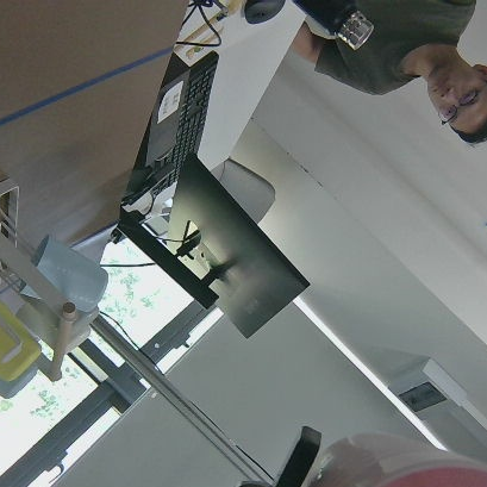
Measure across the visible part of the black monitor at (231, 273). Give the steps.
Actual size: about 31.2 cm
Edge pixels: (171, 208), (271, 317)
Apparent size = sqrt((271 - 171)^2 + (317 - 208)^2) = 148 px
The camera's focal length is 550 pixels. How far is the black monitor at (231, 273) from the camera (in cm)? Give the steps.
Distance from the camera = focal length * actual size / apparent size = 550 * 31.2 / 148 = 115.9 cm
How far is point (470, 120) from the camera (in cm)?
162.1
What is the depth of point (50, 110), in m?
0.603
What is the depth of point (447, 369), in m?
2.565
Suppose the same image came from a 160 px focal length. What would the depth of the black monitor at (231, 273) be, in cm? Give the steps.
Distance from the camera = focal length * actual size / apparent size = 160 * 31.2 / 148 = 33.7 cm
